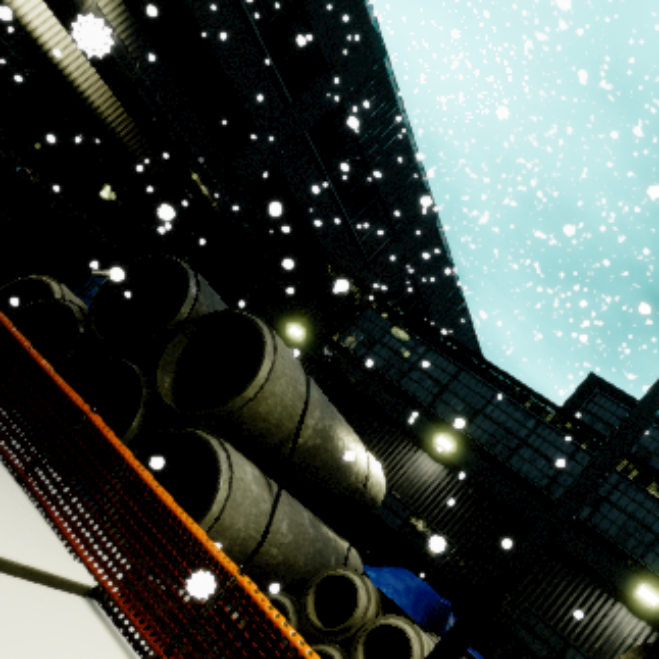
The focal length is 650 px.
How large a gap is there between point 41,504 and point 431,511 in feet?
31.7

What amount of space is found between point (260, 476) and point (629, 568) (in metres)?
8.33

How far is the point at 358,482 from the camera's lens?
12853 mm

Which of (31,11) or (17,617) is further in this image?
(31,11)

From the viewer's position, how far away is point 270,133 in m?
23.2

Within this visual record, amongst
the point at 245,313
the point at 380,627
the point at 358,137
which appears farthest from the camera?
the point at 358,137

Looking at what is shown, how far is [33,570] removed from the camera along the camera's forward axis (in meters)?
6.20

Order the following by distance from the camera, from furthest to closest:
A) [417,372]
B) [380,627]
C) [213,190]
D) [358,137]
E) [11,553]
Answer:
[358,137] → [213,190] → [417,372] → [380,627] → [11,553]

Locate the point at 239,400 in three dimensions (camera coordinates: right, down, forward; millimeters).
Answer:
(-1219, 1119, 9792)

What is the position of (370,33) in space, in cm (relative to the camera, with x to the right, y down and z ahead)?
(169, -979, 2410)

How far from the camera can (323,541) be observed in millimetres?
11596

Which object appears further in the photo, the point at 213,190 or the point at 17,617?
the point at 213,190

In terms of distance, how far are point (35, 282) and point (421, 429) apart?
9.03m

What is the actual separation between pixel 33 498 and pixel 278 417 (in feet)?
11.8

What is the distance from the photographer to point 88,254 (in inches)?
842

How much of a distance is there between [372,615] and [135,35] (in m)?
16.6

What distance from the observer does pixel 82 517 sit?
739 cm

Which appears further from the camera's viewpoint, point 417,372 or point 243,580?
point 417,372

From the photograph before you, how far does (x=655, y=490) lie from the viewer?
13325 millimetres

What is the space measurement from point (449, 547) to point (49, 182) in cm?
1439

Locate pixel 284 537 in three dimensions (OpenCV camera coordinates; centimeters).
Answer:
(-66, 336, 1027)

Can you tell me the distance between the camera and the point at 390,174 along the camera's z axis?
27.8 meters

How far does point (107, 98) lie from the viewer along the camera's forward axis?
19856 millimetres
